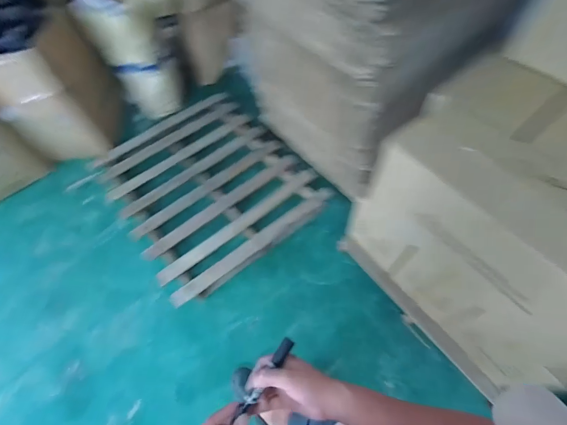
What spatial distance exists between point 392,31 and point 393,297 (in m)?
1.15

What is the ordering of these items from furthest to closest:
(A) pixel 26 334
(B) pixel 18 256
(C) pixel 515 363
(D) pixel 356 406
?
(B) pixel 18 256 > (A) pixel 26 334 > (C) pixel 515 363 > (D) pixel 356 406

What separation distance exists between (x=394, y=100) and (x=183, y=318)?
146.9 centimetres

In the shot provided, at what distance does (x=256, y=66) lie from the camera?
73.34 inches

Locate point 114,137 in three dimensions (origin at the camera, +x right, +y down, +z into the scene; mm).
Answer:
(-1239, -553, 2207)

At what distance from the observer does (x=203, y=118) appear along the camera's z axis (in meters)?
2.15

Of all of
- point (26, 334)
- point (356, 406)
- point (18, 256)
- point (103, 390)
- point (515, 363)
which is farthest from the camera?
point (18, 256)

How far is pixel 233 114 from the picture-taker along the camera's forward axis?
2.17 meters

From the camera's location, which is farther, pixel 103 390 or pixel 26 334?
pixel 26 334

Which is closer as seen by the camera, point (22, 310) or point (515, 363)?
point (515, 363)

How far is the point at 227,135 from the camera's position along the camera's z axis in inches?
80.51

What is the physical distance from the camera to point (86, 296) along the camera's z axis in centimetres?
165.9

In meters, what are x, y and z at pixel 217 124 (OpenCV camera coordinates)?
(-0.474, -0.632, 2.163)

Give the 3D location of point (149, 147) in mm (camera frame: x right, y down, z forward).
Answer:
(-870, -425, 1953)

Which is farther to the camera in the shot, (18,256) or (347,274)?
(18,256)

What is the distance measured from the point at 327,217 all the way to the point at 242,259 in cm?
52.5

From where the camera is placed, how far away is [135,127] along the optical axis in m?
2.29

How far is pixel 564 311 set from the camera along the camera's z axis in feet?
2.56

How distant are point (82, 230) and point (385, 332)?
6.021ft

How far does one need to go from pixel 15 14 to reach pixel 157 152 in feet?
3.33

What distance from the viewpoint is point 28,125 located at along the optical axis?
173.2 centimetres

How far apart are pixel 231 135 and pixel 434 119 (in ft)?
4.36

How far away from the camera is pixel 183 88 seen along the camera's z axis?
2251 mm
